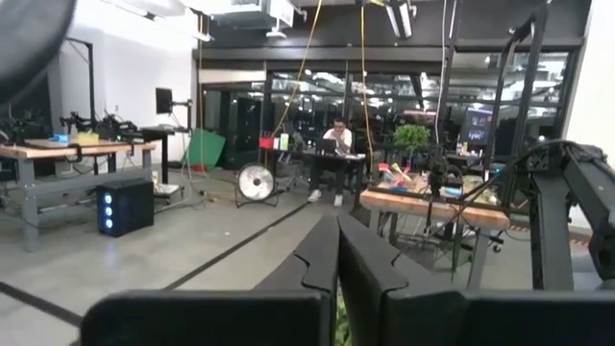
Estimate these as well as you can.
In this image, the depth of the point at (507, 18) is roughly 12.7 ft.
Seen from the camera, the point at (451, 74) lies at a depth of 13.7 ft.
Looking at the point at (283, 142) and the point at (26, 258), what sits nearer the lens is the point at (26, 258).
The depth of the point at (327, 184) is 13.7 ft.
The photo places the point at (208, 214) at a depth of 12.0 ft.
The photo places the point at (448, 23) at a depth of 13.4 ft.
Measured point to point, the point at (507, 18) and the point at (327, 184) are 10.2 ft apart.
